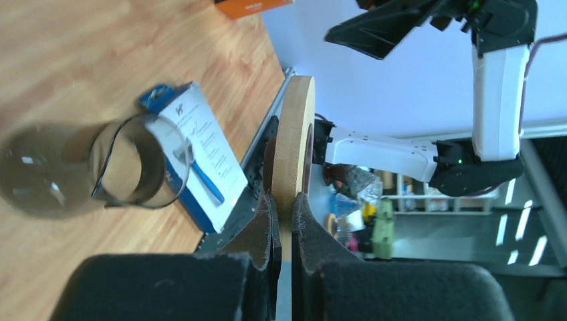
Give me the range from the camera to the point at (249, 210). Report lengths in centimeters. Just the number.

54.9

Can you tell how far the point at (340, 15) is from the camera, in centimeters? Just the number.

69.4

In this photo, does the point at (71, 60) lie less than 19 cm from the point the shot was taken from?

No.

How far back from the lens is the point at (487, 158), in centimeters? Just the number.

45.9

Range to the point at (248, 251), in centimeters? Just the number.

7.5

